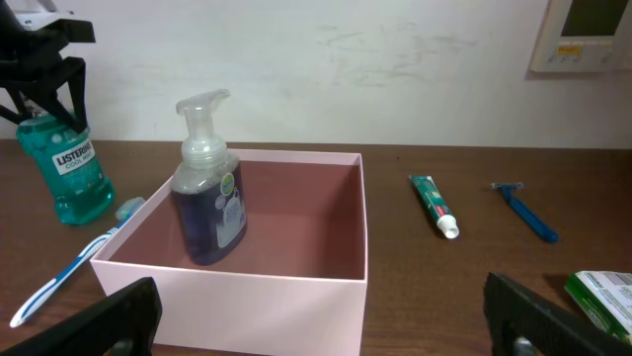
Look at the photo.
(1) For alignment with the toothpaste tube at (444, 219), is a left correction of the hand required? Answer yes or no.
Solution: No.
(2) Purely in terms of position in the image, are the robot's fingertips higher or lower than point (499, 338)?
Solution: Higher.
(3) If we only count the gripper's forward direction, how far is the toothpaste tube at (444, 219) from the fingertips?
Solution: Approx. 254 mm.
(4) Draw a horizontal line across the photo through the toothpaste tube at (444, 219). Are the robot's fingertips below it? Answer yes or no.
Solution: Yes.
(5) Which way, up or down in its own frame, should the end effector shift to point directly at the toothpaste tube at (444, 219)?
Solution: Down.
